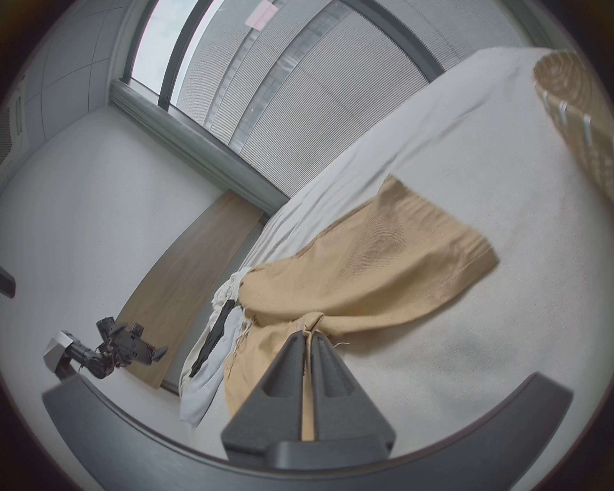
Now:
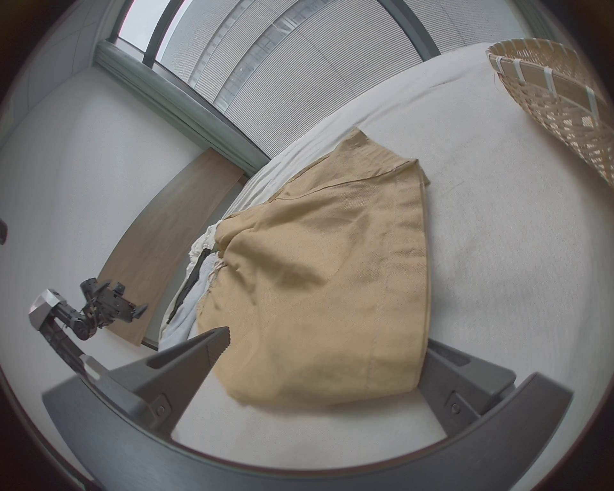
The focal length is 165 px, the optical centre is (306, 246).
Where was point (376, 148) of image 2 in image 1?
[421, 204]
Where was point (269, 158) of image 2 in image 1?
[287, 197]
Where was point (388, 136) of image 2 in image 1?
[431, 188]
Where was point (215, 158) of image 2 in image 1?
[234, 200]
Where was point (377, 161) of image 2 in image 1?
[429, 224]
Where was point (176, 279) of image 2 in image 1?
[198, 323]
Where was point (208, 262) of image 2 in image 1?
[233, 316]
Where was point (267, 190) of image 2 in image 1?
[292, 238]
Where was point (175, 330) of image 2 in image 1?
[199, 388]
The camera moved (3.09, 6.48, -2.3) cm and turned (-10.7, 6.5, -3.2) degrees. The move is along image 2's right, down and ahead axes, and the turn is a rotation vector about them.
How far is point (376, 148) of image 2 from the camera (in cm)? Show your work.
Same point in image 1: (421, 204)
Lens distortion: too large to triangulate
Estimated depth ~ 21.8 cm
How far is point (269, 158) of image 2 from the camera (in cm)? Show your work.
Same point in image 1: (287, 197)
Lens distortion: too large to triangulate
Estimated depth ~ 127.7 cm
